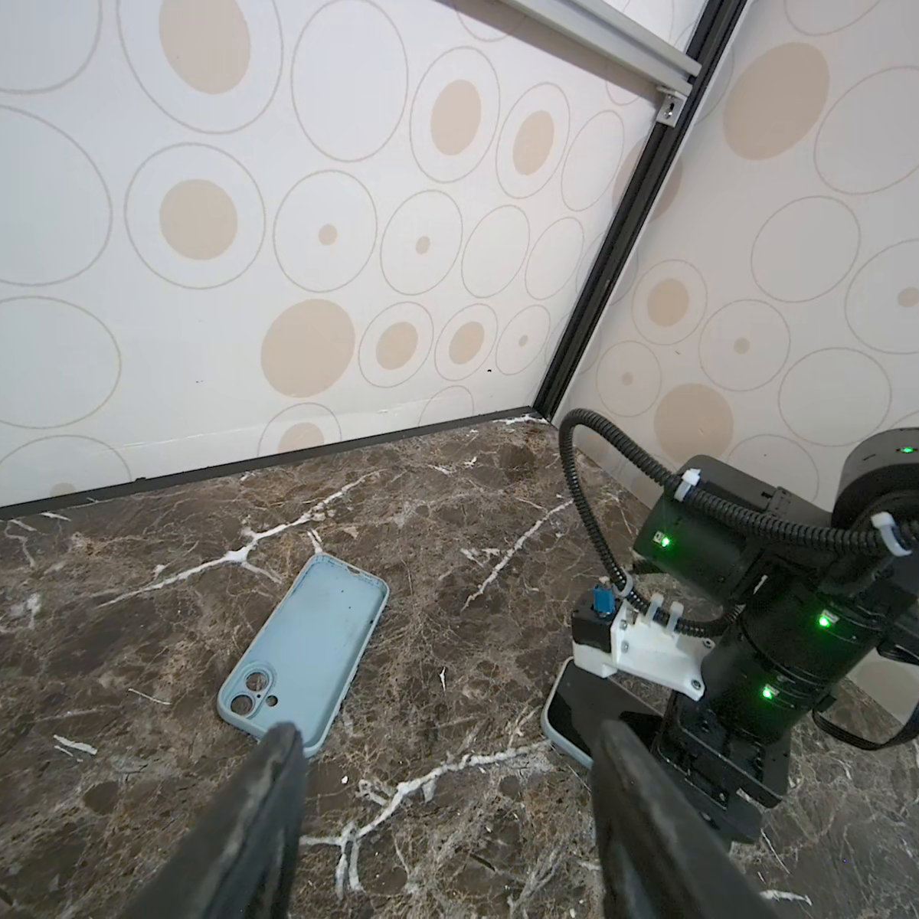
left or right to line up w/ the blue-grey phone case at column 292, row 675? left
Project the fingertip-to-blue-grey phone case at column 292, row 675 vector onto the approach axis: how long is it? around 20.2cm
